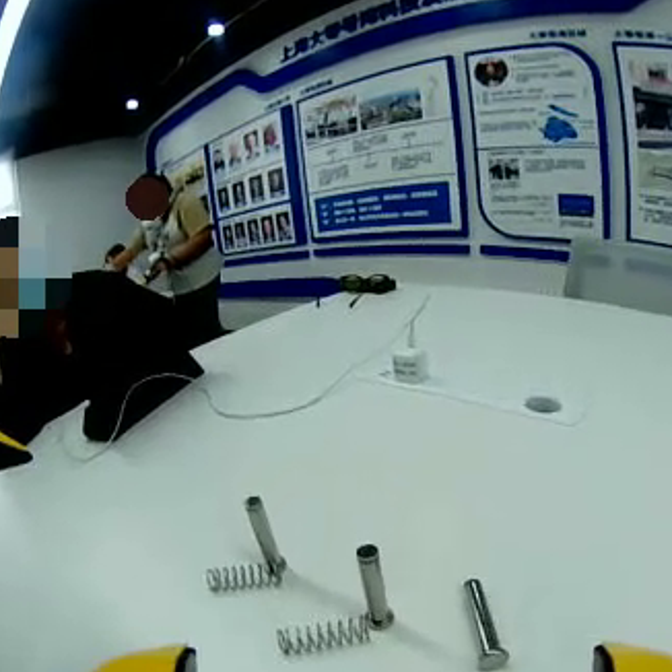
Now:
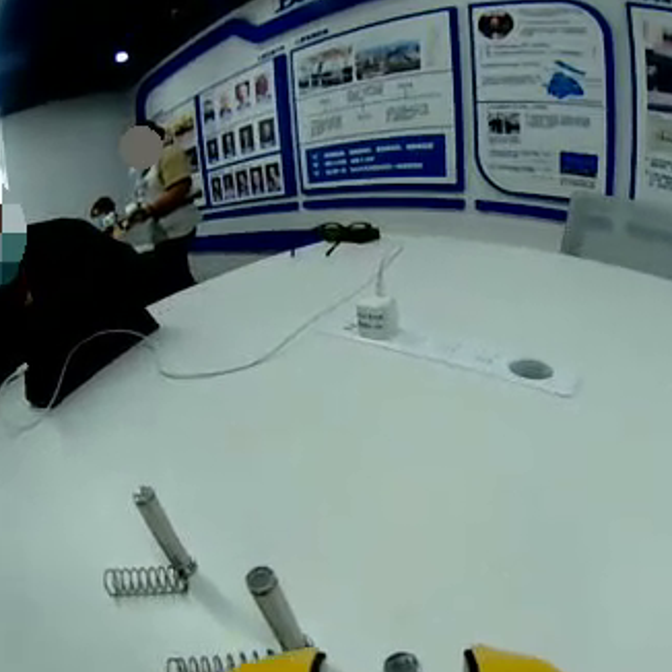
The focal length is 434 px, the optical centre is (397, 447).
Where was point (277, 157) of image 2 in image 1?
[287, 206]
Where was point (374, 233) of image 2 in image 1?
[391, 284]
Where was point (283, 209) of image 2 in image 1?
[294, 257]
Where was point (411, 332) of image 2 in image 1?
[439, 377]
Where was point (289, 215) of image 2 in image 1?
[301, 263]
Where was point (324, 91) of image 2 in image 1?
[331, 141]
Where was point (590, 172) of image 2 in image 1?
[587, 212]
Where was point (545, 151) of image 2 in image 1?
[544, 194]
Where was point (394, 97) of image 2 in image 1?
[398, 147]
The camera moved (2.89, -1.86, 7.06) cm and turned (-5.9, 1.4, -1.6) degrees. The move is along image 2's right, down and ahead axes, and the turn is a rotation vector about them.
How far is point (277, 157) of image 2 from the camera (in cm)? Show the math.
Same point in image 1: (287, 206)
Lens distortion: too large to triangulate
Depth by eye ≈ 242.6 cm
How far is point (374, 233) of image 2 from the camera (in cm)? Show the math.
Same point in image 1: (391, 284)
Lens distortion: too large to triangulate
Depth by eye ≈ 95.1 cm
